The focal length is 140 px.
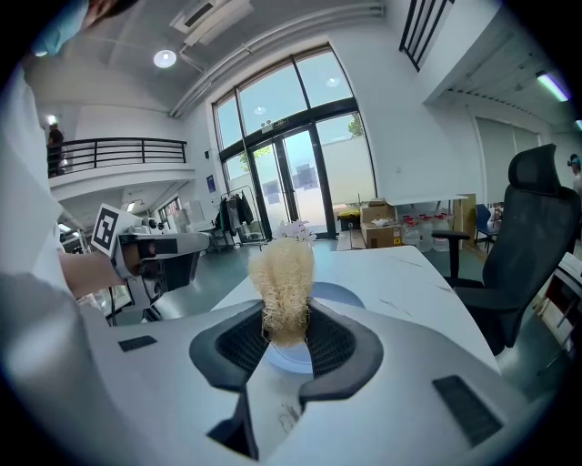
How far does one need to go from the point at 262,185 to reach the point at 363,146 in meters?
2.330

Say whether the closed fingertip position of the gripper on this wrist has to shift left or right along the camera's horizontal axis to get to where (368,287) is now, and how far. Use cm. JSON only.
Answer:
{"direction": "right", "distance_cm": 24.1}

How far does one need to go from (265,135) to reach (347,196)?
2.260 meters

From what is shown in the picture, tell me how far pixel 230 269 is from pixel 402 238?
9.514 ft

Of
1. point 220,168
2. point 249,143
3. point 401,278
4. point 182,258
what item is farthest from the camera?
point 220,168

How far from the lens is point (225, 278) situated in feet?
7.492

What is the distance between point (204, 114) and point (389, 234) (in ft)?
16.927

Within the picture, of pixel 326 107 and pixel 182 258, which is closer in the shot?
pixel 182 258

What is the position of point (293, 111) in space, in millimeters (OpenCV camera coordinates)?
(101, -2526, 2386)

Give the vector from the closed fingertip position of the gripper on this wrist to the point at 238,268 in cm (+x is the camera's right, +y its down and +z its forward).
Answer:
(-96.7, 68.6, 244.4)

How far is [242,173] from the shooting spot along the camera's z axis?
329.8cm

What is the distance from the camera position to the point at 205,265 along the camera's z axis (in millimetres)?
3036

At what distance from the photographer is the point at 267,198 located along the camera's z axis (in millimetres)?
3239

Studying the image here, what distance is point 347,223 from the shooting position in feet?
7.659

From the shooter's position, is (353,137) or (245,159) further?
(245,159)

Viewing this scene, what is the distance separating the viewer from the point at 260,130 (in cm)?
272.9

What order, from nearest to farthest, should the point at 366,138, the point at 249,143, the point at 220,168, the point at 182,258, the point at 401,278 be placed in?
the point at 182,258
the point at 401,278
the point at 366,138
the point at 249,143
the point at 220,168

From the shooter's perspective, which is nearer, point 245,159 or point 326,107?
point 326,107

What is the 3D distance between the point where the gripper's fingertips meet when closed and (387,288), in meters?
0.376

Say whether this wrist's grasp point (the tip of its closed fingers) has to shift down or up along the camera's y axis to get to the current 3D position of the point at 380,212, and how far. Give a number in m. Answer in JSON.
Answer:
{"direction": "up", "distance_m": 0.321}

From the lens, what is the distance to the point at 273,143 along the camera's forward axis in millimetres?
2761

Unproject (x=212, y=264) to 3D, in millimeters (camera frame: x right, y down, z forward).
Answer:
(-1812, 812, 2980)

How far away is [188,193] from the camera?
3.845 meters

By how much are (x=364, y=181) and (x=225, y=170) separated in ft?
11.308

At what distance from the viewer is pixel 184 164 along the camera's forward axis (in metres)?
3.208

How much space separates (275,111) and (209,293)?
384.3cm

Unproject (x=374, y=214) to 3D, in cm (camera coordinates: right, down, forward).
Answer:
(130.2, -24.3, 188.6)
